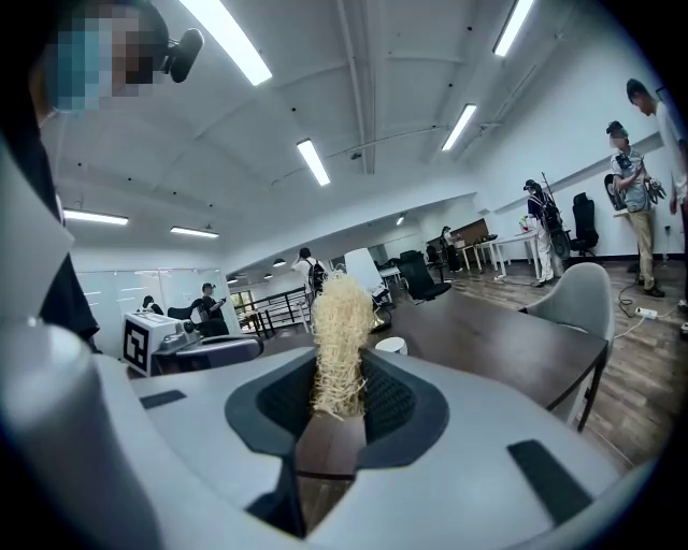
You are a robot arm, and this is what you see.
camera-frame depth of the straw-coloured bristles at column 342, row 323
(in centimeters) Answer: 9.6 centimeters
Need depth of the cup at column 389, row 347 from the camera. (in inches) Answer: 14.0 inches
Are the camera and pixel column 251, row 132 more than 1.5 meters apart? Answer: yes
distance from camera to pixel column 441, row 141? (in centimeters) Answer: 279.7 centimeters
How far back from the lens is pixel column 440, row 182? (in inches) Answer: 148.9 inches
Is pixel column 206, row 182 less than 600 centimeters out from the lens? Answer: yes
